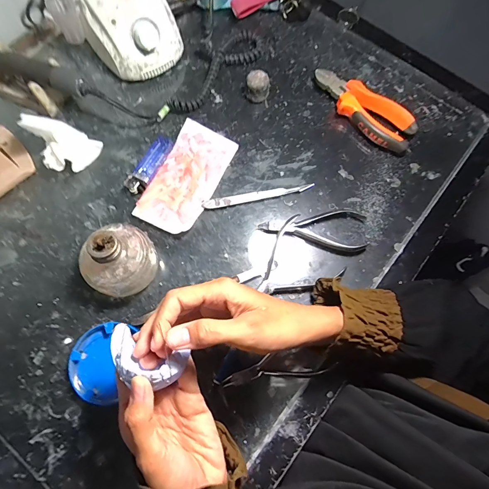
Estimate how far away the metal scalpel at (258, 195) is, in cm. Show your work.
Opposite edges: (202, 205), (313, 186)
Actual span ≈ 13.9 cm
Span in pixels = √((313 - 202)² + (205 - 186)²) = 113 px
Focal length ≈ 320 px
Distance = focal length · actual span / span in pixels = 320 · 13.9 / 113 = 39.4 cm
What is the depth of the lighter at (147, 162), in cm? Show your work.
Opposite edges: (169, 138), (129, 191)
Actual span ≈ 8.3 cm
Span in pixels = √((169 - 129)² + (191 - 138)²) = 66 px
Distance = focal length · actual span / span in pixels = 320 · 8.3 / 66 = 40.2 cm
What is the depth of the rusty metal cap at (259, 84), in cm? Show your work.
Opposite edges: (257, 69), (257, 103)
Actual span ≈ 4.5 cm
Span in pixels = 103 - 69 = 34 px
Distance = focal length · actual span / span in pixels = 320 · 4.5 / 34 = 42.4 cm
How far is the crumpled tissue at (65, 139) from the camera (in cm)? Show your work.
Opposite edges: (17, 122), (93, 162)
Actual span ≈ 10.2 cm
Span in pixels = √((93 - 17)² + (162 - 122)²) = 86 px
Distance = focal length · actual span / span in pixels = 320 · 10.2 / 86 = 38.0 cm
